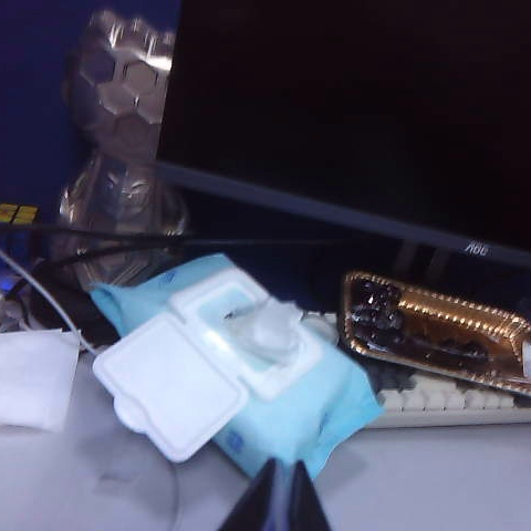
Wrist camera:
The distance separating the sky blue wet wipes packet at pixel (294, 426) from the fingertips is 10.8 in.
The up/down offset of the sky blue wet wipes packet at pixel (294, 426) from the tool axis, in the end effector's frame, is 7.6 in down.
